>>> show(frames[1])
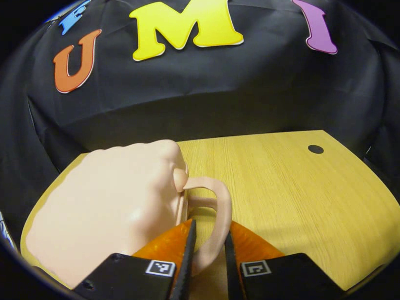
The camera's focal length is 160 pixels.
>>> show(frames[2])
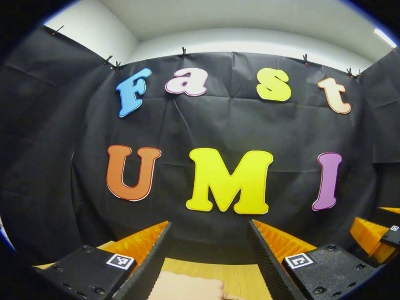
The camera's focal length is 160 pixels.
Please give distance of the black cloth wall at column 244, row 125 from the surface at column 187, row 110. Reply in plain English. Just about 25 cm.
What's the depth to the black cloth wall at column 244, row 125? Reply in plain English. Somewhere near 61 cm.
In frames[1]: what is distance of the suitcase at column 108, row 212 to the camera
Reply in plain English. 11 cm from the camera.
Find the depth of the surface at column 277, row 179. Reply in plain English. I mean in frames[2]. Around 53 cm.
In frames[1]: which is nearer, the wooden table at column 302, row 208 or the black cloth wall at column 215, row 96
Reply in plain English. the wooden table
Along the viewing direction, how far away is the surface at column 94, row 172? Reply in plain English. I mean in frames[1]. Depth: 15 cm.
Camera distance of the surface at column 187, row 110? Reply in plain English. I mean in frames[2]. That's 66 cm.
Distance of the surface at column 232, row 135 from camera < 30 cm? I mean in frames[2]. no
